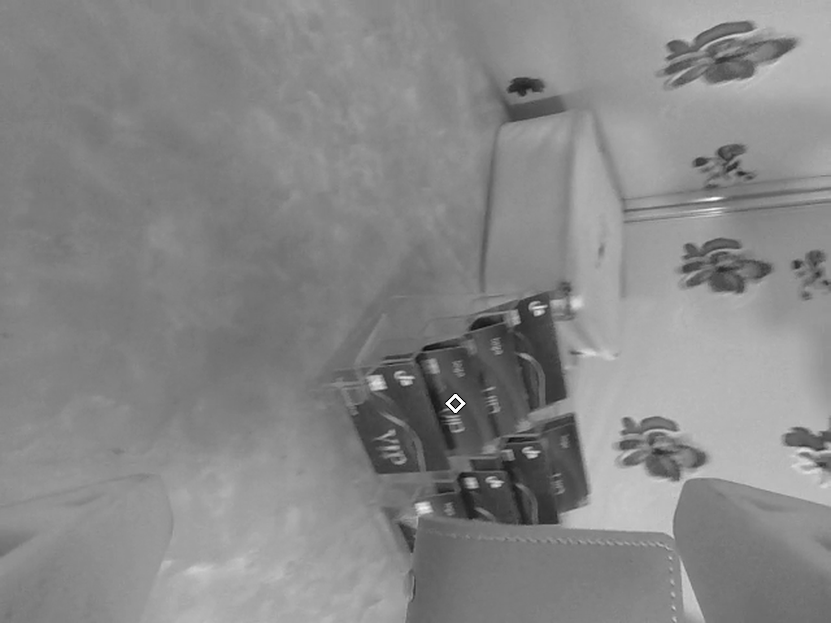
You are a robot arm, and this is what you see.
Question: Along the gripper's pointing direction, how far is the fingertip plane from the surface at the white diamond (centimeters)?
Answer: 18.3

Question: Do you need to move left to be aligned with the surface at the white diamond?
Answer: nope

